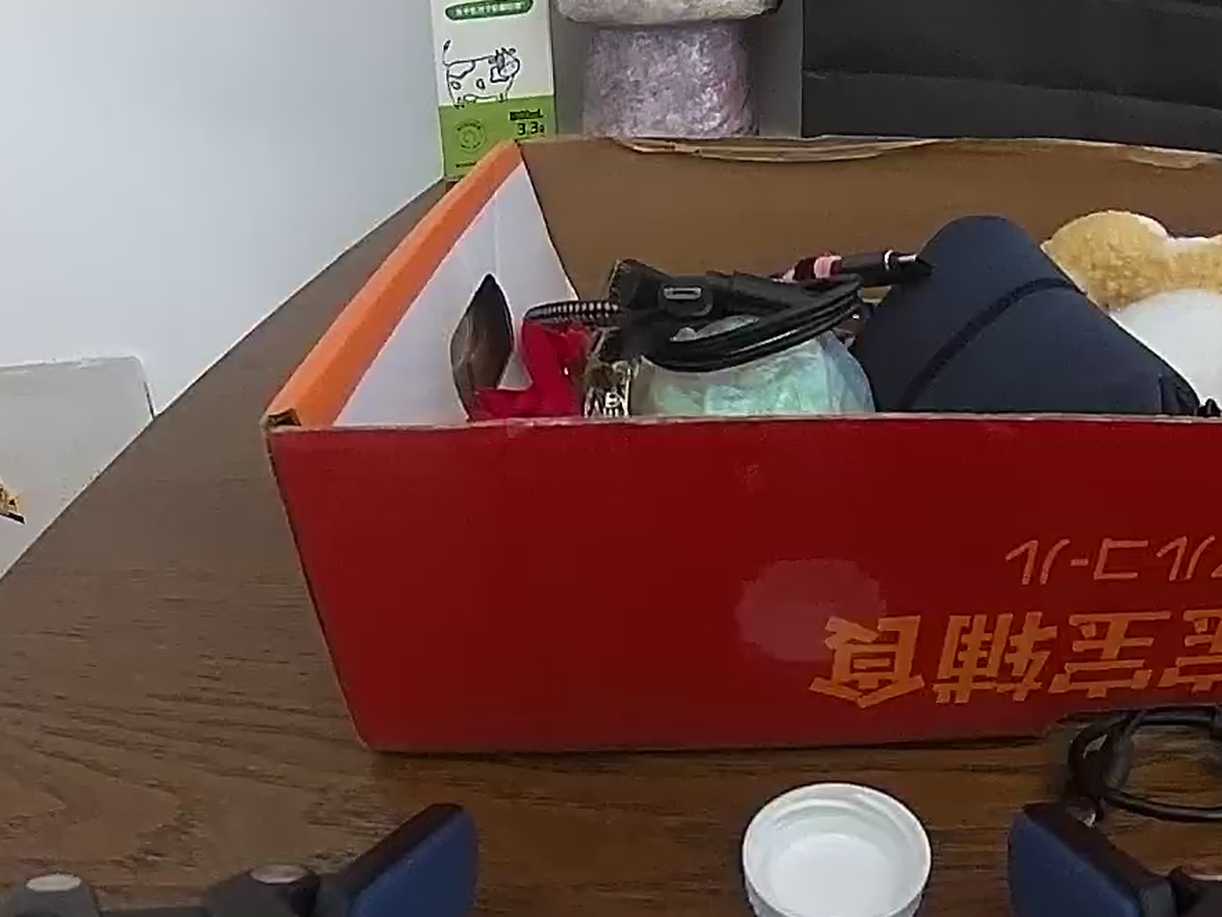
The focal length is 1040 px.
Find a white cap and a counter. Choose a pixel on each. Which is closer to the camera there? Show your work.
White cap: at (834, 863), depth ≈ 16.0 cm
Counter: at (170, 688), depth ≈ 20.8 cm
Depths: 16.0 < 20.8
Closer: white cap
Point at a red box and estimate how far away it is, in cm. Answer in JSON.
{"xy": [890, 594], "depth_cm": 16.6}
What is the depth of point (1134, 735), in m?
0.18
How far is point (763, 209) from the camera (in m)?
0.35
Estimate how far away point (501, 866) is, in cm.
17.1
